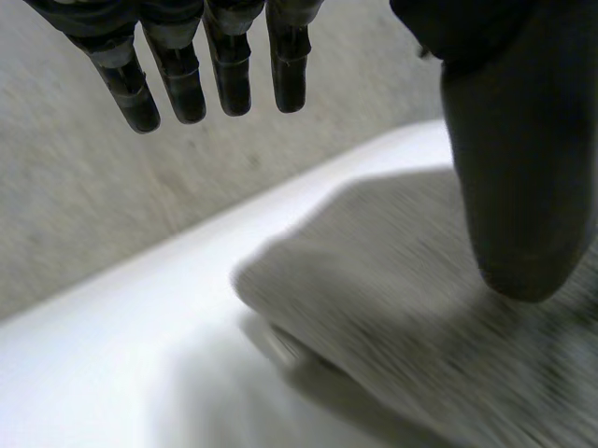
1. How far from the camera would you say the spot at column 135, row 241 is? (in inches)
About 26.5 in from the camera.
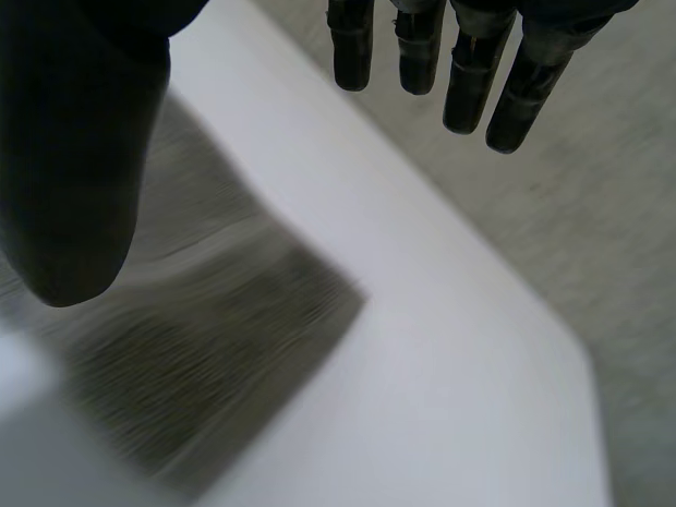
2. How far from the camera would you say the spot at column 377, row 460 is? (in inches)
About 10.6 in from the camera.
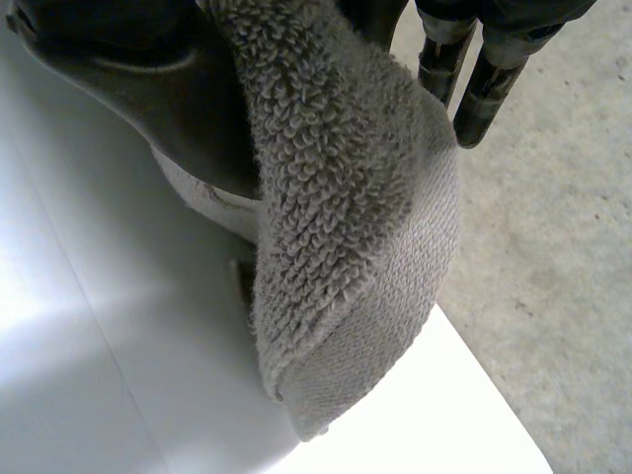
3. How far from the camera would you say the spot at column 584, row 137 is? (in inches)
About 21.4 in from the camera.
